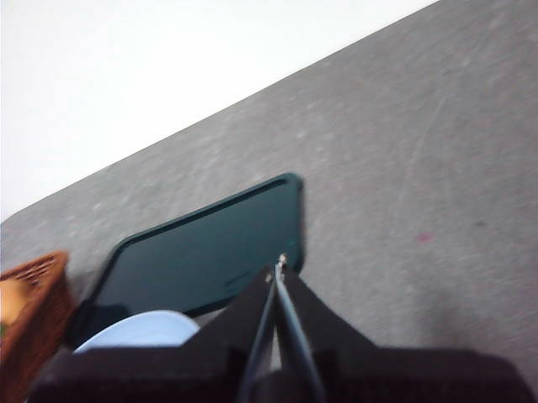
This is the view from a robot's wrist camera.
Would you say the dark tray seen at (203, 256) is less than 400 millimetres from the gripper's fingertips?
Yep.
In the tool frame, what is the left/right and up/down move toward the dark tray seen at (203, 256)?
Left: 73 millimetres, down: 116 millimetres.
